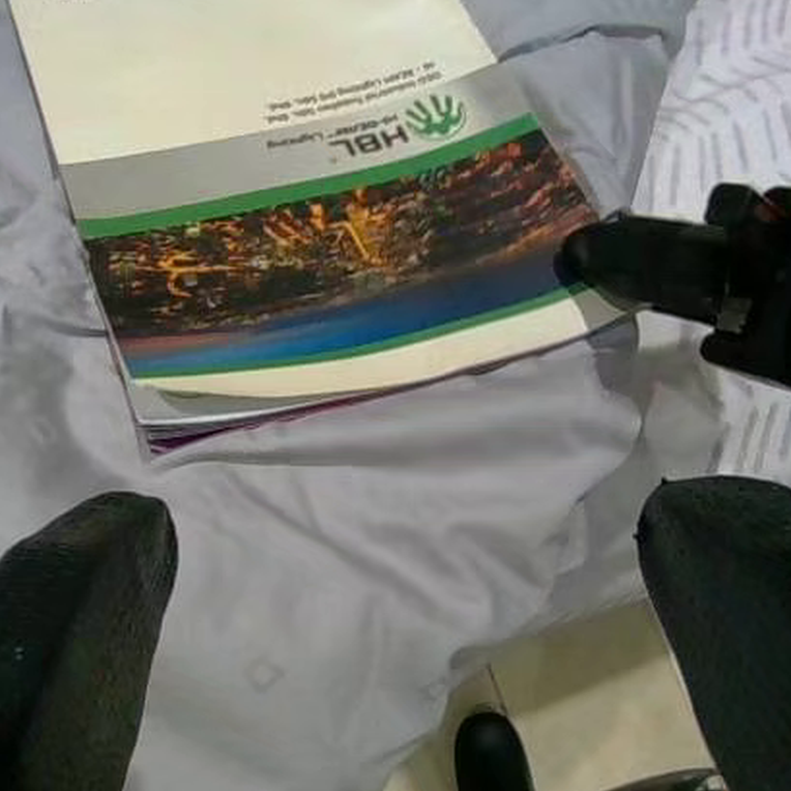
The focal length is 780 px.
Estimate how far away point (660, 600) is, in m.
0.097
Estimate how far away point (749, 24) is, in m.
0.457
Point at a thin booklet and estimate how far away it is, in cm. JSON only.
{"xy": [323, 200], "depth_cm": 32.0}
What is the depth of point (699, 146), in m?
0.417
